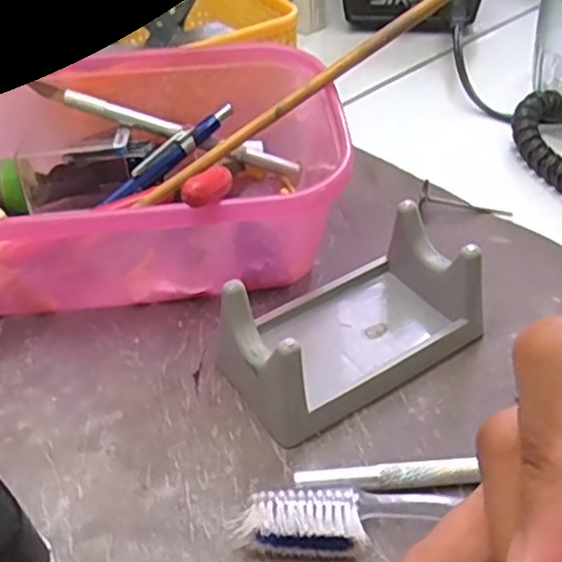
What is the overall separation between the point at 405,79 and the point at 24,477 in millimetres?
369

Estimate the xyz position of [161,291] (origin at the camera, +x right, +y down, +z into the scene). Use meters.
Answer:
(-0.051, 0.004, 0.294)

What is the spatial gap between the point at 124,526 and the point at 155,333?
0.086 meters

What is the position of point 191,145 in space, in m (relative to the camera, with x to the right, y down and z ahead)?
(-0.041, -0.063, 0.322)

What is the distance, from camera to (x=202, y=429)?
249mm

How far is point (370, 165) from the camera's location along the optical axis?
37.3cm

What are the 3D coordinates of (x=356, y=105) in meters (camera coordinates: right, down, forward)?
(0.055, -0.128, 0.504)

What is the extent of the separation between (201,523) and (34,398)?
0.280ft

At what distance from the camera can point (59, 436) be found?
249 mm

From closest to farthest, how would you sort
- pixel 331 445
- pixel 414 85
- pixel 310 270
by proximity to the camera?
pixel 331 445 < pixel 310 270 < pixel 414 85

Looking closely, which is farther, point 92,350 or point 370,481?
point 92,350

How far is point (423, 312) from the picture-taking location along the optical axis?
11.08 inches

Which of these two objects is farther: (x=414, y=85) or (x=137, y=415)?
(x=414, y=85)

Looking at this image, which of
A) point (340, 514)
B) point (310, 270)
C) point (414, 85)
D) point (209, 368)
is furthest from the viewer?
point (414, 85)

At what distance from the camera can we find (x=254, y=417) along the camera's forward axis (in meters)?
0.252

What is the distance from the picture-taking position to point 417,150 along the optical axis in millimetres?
446

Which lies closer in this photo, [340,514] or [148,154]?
[340,514]

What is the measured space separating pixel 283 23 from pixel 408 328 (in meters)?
0.185

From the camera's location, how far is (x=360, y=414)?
0.252 m

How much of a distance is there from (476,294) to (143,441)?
0.443 feet

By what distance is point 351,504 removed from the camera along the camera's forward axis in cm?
21.2

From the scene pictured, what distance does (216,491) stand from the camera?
23.0 centimetres

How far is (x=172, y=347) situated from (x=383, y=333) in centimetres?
8.5
